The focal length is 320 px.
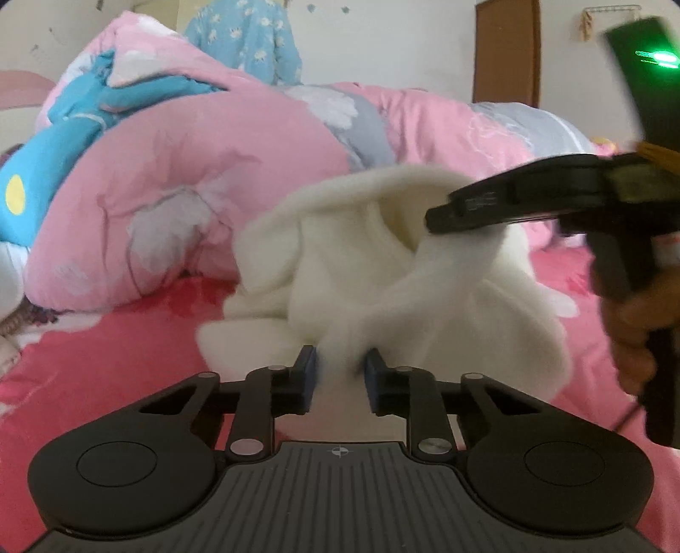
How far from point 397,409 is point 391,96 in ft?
1.537

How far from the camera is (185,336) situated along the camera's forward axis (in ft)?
0.908

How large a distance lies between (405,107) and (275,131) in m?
0.218

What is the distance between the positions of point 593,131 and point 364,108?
1.563 metres

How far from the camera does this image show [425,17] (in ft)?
5.798

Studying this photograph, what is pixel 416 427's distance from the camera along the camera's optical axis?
0.229 feet

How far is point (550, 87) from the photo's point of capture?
1355 mm

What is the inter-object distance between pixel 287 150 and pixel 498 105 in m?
0.382

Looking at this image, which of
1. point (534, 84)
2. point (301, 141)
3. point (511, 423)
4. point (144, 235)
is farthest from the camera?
point (534, 84)

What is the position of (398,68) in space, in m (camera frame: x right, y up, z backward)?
(0.423, 1.597, -1.991)

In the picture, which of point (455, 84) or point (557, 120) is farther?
point (455, 84)

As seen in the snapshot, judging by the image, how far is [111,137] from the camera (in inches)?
10.96

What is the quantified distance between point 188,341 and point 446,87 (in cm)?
263.5

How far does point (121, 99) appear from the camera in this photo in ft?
0.983

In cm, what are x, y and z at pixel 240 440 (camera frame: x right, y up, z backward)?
(-2.3, -3.6, -6.4)

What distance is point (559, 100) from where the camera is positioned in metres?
1.319

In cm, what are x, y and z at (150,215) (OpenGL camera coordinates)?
(-19.8, 6.8, -28.2)

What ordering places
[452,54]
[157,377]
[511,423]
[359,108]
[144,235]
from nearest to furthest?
[511,423] → [157,377] → [144,235] → [359,108] → [452,54]

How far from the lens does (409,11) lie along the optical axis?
1.733 meters

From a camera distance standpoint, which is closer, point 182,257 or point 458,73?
point 182,257

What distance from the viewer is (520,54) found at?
1.488 m

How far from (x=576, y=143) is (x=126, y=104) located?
0.713m

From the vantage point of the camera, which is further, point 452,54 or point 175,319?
point 452,54
